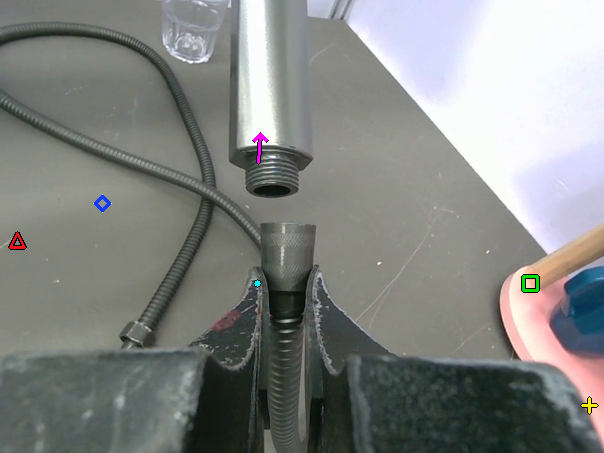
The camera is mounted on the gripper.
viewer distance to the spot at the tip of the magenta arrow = 5.3 inches
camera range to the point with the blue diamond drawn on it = 13.3 inches
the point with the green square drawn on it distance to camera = 17.6 inches
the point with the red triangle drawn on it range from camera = 11.6 inches
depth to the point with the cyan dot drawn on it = 4.9 inches
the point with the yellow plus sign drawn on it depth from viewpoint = 14.6 inches
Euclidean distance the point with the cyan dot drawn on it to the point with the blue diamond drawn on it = 10.8 inches
